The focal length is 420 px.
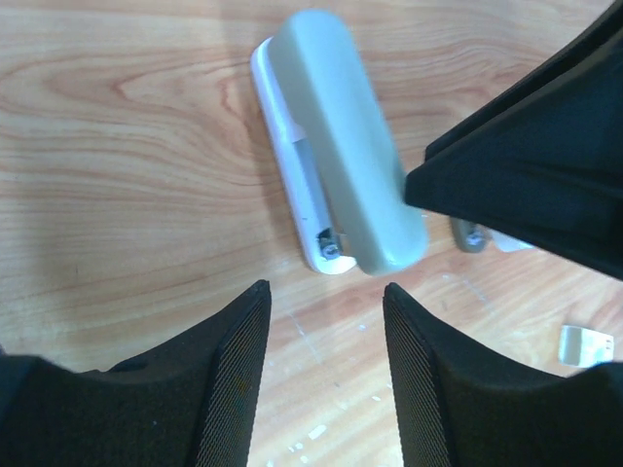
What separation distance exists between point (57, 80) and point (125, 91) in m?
0.02

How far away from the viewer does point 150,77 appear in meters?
0.16

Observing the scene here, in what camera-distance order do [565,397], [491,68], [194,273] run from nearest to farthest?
1. [565,397]
2. [194,273]
3. [491,68]

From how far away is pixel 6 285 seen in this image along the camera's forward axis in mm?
136

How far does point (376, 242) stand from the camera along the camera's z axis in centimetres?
15.3

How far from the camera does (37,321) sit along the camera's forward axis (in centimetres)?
14.0

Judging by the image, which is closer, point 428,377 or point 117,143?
point 428,377

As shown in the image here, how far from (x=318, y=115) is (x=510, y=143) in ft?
0.22

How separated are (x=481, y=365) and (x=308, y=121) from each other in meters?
0.11

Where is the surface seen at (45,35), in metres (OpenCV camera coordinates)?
(-0.088, -0.066, 0.142)

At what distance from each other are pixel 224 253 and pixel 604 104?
5.47 inches

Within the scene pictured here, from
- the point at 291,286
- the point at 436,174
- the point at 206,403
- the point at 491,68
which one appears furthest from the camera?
the point at 491,68

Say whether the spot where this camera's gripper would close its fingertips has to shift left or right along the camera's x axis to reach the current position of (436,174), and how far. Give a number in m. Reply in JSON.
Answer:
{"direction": "right", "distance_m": 0.038}

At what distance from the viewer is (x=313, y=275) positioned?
0.652ft

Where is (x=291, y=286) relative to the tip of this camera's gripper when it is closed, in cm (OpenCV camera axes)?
(-1.4, 0.4, 4.4)

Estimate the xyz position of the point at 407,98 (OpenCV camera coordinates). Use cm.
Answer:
(5.4, -7.5, 23.3)

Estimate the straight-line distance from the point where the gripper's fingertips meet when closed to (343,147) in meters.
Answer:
0.05

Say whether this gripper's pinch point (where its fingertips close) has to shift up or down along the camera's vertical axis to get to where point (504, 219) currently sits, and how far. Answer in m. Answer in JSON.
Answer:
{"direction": "up", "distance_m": 0.025}

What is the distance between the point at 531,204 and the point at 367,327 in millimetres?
111

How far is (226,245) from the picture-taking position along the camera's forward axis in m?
0.18

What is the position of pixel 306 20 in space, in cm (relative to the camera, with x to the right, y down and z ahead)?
(-0.2, -7.8, 15.4)

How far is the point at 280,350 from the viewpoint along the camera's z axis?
189 millimetres

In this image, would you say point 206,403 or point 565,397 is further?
point 206,403

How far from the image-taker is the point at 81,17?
0.15 meters

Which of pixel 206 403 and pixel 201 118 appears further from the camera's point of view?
pixel 201 118

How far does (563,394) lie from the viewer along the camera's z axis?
0.132ft

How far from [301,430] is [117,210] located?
0.414 ft
